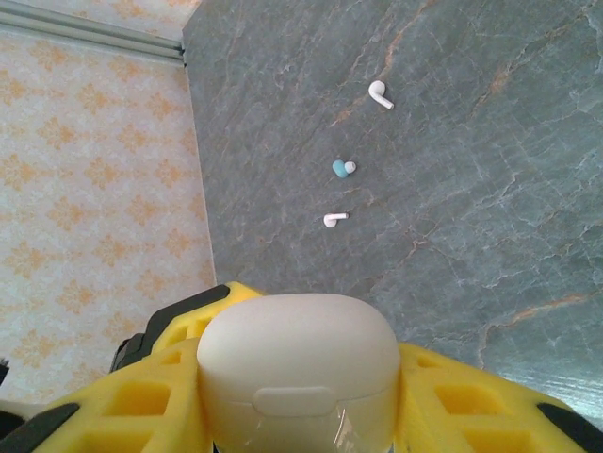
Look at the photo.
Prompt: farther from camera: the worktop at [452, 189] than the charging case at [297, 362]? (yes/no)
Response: Yes

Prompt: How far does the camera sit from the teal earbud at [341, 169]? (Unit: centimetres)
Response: About 40.2 cm

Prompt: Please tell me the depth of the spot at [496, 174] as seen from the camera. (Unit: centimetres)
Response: About 28.9 cm

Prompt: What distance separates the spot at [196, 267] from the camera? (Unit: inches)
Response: About 30.0 in

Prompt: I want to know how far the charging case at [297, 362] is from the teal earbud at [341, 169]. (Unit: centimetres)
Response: About 34.4 cm

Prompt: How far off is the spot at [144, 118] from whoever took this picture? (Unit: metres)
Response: About 0.738 m

